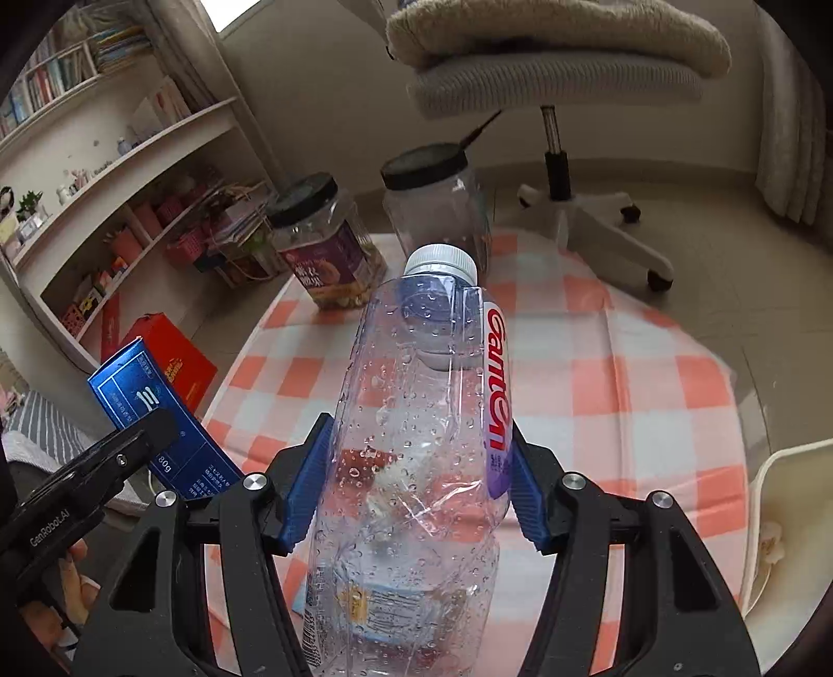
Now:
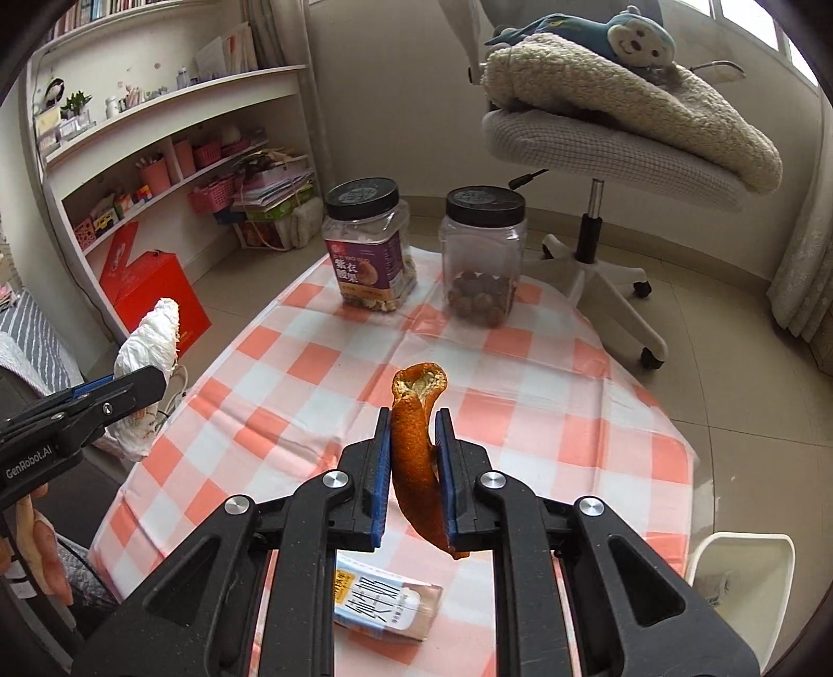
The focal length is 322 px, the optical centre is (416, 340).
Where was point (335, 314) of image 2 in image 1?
[314, 323]
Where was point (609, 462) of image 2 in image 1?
[634, 402]
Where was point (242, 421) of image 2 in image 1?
[245, 453]
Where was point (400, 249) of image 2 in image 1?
[355, 238]
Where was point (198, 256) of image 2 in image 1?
[190, 309]
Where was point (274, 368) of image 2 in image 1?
[265, 393]
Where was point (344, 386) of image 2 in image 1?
[333, 391]
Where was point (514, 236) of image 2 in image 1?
[460, 185]
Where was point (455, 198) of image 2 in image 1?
[389, 168]
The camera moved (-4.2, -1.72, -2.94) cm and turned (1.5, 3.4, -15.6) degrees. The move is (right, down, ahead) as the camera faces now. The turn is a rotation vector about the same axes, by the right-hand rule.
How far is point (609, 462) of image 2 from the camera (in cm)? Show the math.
Same point in image 1: (634, 402)
Lens distortion: too large to triangulate
Depth ≈ 26.3 cm
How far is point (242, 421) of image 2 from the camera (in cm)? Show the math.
Same point in image 1: (245, 453)
Lens distortion: too large to triangulate
Depth ≈ 34.1 cm
